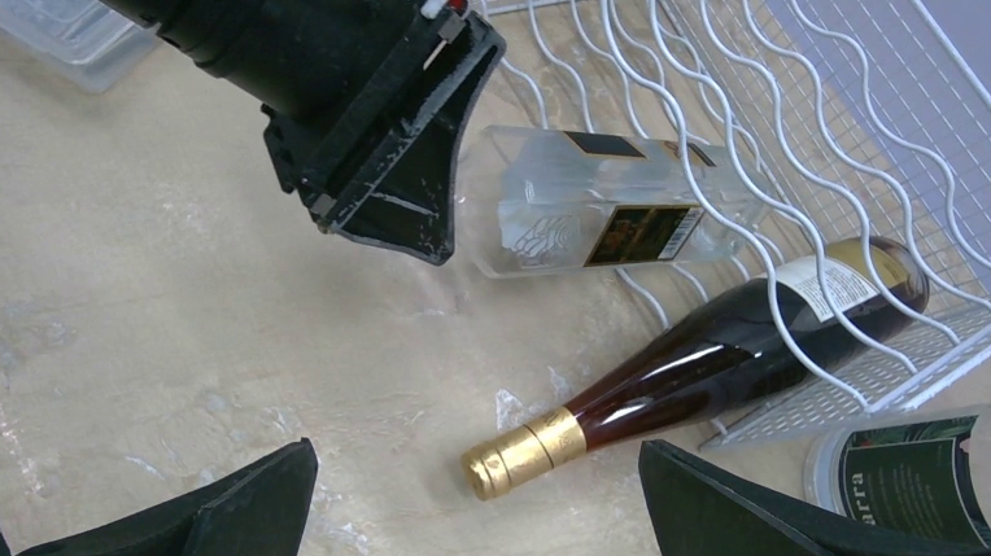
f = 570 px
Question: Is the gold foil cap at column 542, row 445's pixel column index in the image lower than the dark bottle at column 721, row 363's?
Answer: Yes.

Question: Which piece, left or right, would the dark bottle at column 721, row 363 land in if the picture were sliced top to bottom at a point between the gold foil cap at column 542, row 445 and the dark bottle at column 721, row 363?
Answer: Right.

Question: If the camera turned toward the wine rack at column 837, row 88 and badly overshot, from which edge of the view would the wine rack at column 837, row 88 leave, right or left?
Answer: Left.

